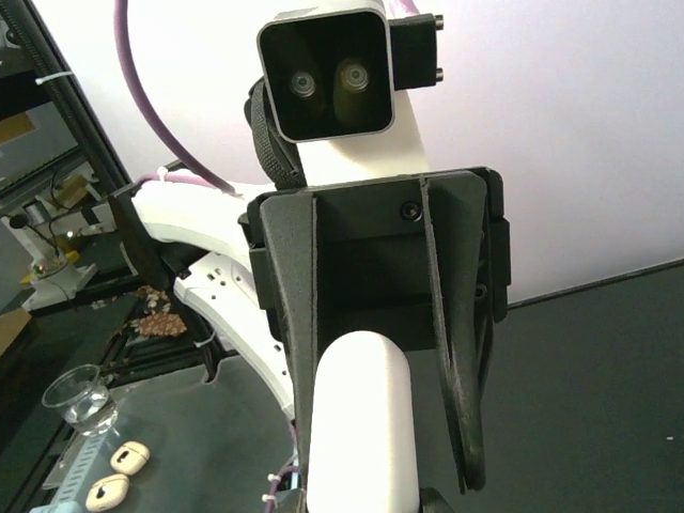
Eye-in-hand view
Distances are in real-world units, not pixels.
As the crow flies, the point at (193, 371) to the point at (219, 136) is 434 mm.
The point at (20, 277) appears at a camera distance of 3428 mm.
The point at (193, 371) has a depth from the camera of 848 mm.
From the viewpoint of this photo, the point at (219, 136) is 660 mm away.
